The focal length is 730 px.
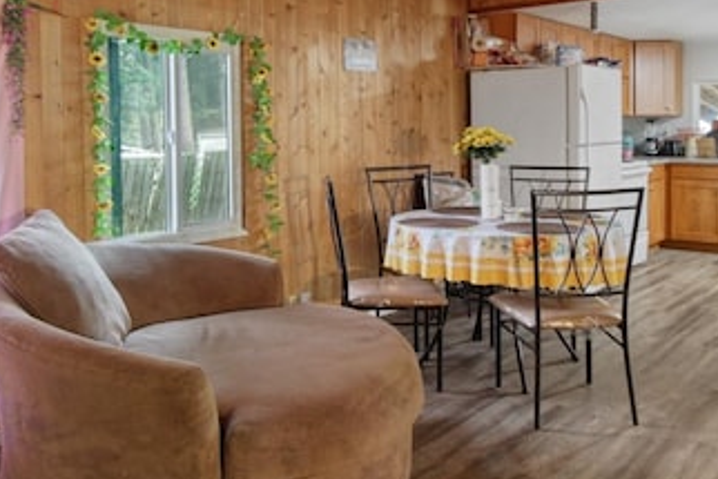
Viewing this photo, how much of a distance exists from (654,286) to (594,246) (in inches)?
110

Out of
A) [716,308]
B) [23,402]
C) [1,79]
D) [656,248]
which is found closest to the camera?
[23,402]

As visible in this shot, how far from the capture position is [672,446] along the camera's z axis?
299 centimetres

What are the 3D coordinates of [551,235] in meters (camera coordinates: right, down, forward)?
(0.86, -0.03, 3.27)

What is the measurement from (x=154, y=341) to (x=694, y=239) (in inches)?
241

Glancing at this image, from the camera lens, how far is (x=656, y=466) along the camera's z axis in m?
2.82

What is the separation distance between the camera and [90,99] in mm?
3221

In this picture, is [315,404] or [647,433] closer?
[315,404]

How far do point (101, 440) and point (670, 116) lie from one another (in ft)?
24.8

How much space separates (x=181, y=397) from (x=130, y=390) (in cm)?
14

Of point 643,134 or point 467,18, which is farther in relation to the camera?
point 643,134

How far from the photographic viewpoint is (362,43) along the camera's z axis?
4752 millimetres

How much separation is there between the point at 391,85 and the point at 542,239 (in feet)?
7.27

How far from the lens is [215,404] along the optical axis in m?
2.05

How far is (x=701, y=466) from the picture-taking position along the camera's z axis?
2.83m

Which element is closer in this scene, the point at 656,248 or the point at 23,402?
the point at 23,402

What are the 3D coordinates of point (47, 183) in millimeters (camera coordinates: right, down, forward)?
(-1355, -248, 3119)

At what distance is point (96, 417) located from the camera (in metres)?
2.00

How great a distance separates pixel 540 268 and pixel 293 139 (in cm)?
176

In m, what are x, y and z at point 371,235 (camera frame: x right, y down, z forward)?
(0.08, -0.05, 5.02)

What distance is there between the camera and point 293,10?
167 inches

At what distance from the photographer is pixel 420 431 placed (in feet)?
10.3

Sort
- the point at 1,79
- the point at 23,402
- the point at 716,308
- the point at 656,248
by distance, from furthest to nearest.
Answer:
the point at 656,248
the point at 716,308
the point at 1,79
the point at 23,402
